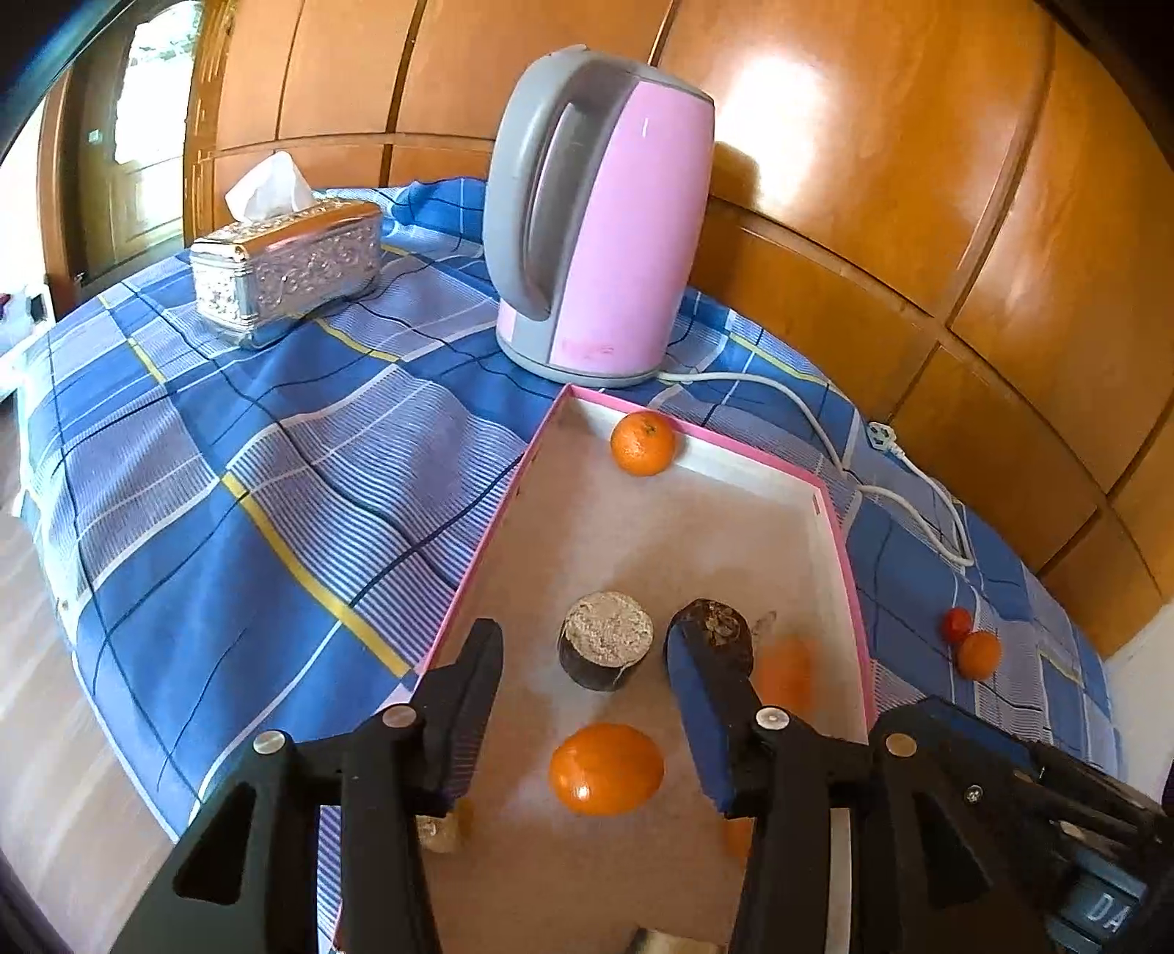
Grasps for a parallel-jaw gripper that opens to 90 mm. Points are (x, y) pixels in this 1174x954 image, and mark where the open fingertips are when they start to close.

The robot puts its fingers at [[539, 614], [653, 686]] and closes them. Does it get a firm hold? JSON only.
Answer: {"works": true}

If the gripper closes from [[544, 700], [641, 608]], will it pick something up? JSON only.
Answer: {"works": true}

